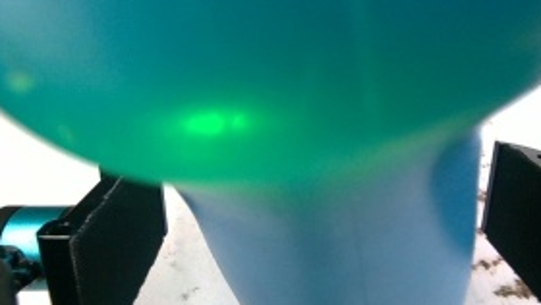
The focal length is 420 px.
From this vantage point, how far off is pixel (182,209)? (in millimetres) Estimated at 191 millimetres.
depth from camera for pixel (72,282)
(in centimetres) Approximately 6.7 centimetres.
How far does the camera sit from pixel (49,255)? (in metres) It's roughly 0.066 metres from the lens.
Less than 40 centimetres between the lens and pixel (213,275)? yep
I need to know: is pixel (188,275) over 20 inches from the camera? nope
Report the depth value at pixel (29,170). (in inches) 8.9 inches or so.
